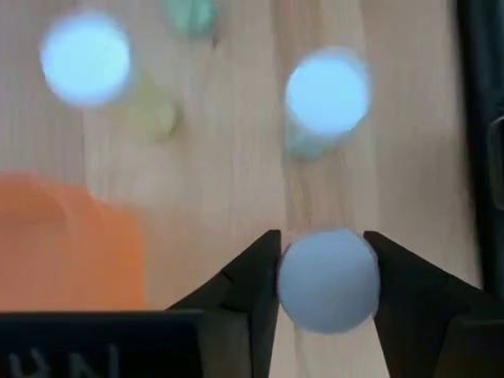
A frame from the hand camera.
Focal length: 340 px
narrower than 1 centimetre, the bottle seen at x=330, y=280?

no

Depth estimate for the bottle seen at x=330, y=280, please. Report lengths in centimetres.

roughly 8.5 centimetres

